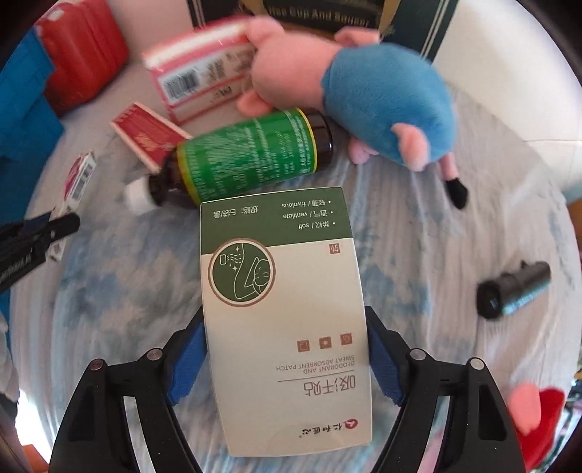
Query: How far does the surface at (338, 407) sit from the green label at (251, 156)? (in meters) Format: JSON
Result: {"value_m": 0.157}
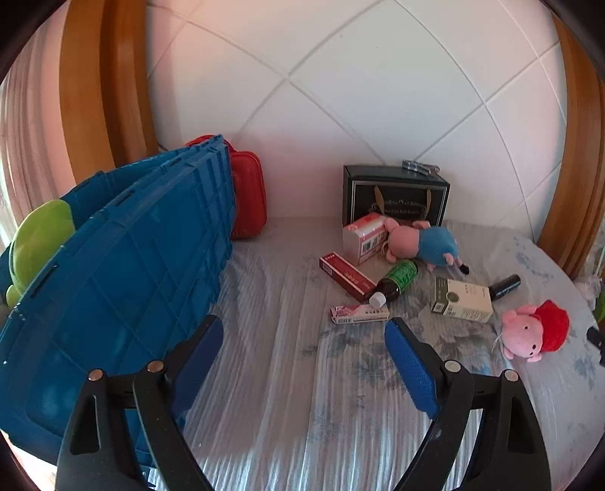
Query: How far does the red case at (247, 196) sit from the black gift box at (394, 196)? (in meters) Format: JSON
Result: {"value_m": 0.347}
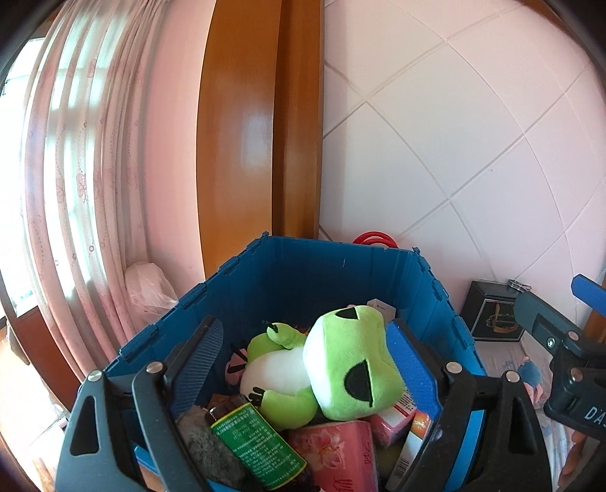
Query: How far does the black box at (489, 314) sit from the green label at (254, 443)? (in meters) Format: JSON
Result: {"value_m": 0.737}
